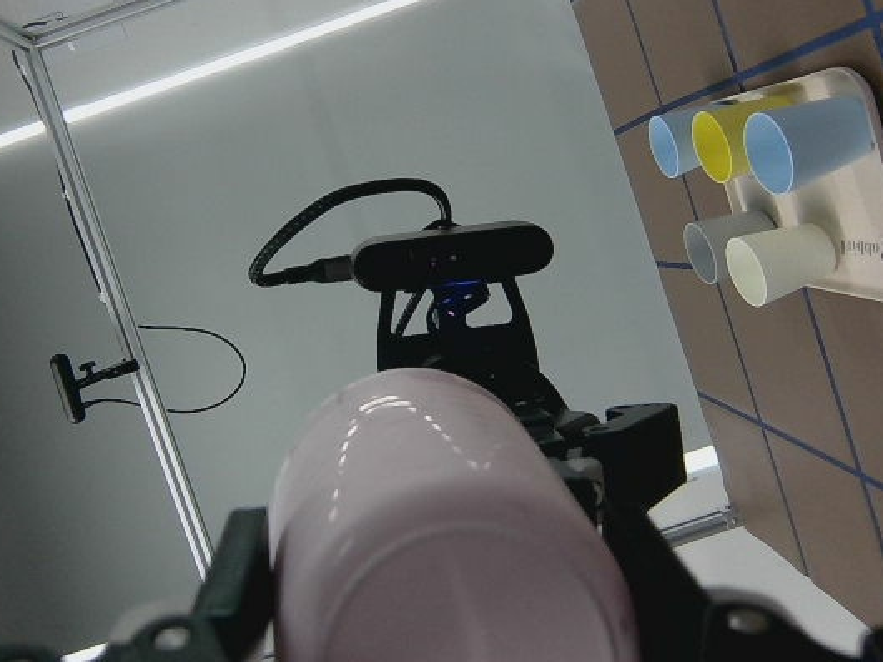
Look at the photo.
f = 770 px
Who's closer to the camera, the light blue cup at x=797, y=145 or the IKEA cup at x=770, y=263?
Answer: the light blue cup
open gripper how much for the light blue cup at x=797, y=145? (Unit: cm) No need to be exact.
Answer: about 7 centimetres
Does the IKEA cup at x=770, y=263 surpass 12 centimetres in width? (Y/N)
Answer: N
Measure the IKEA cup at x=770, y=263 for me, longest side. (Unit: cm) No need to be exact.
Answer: about 11 centimetres
